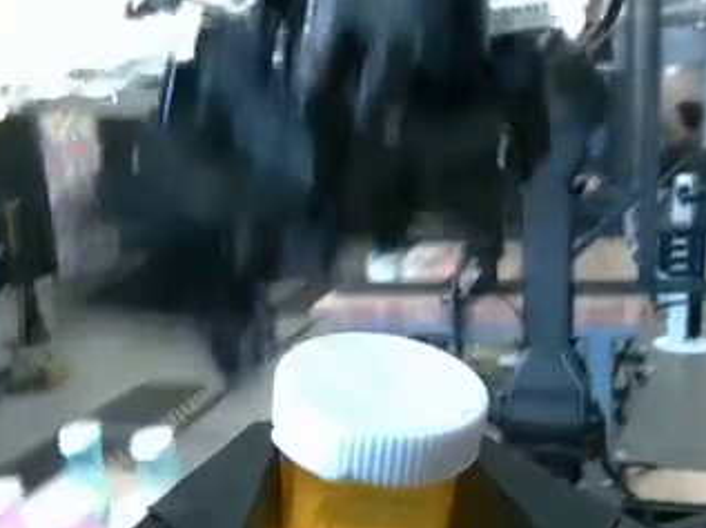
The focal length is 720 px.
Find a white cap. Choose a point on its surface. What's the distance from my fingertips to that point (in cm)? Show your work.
Where the fingertips would meet: pixel (372, 459), depth ≈ 11.0 cm
White cap: pixel (377, 397), depth ≈ 8.9 cm
Forward = object depth − fingertip depth = 8.9 − 11.0 = -2.1 cm
Right of the fingertips ≈ -0.1 cm
Down from the fingertips ≈ -1.1 cm
Total distance = √(forward² + right² + down²) = √((-2.1)² + (-0.1)² + (-1.1)²) = 2.4 cm
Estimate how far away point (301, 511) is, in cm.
9.0
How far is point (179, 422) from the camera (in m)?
3.35
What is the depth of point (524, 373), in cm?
66.0
